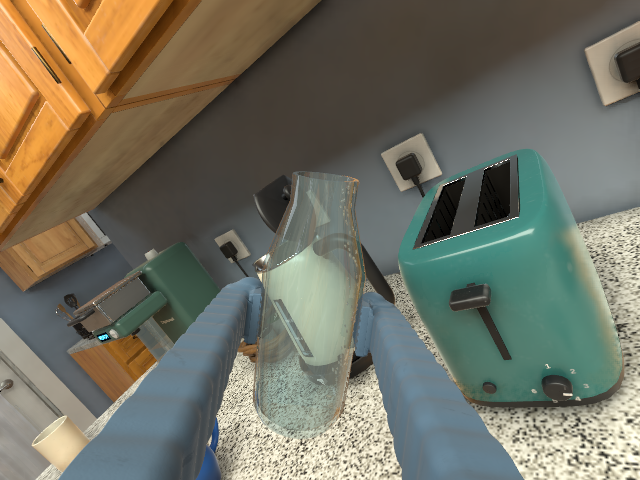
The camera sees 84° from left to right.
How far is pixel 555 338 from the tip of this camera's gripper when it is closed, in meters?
0.217

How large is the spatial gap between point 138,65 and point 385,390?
0.457 m

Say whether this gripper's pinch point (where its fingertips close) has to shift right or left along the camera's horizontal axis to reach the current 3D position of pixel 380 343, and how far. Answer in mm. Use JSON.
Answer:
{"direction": "right", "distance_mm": 46}

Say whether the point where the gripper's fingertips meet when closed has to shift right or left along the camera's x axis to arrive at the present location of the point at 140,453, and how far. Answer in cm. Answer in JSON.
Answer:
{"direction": "left", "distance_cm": 3.0}

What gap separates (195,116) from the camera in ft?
2.664

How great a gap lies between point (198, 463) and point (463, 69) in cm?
61.0

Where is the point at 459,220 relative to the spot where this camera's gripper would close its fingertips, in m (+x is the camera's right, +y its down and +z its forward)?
(0.155, -0.083, 0.075)

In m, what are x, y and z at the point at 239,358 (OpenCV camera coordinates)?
(-0.191, 0.282, 0.846)

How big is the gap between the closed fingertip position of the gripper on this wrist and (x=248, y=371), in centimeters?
53.7

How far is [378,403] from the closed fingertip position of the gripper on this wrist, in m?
0.259

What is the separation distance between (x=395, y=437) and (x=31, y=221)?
1001 millimetres

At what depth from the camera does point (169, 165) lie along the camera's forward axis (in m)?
0.925

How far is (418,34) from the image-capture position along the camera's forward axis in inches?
21.76

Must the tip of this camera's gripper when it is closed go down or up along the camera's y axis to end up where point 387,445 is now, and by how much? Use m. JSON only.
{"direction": "down", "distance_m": 0.178}

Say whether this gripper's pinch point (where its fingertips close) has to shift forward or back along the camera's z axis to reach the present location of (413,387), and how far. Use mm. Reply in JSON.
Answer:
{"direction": "back", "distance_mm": 161}

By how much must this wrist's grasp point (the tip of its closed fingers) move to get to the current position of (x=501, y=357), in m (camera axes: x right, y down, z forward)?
(0.184, 0.051, 0.045)

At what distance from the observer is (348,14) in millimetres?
580

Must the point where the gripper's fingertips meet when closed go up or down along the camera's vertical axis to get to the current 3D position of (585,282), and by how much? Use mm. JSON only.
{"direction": "up", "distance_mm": 25}

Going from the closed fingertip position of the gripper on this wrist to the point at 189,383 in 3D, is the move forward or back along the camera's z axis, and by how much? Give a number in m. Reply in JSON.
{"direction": "back", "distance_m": 0.183}

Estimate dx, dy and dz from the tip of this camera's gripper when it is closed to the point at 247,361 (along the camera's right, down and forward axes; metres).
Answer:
(-0.156, 0.214, 0.512)
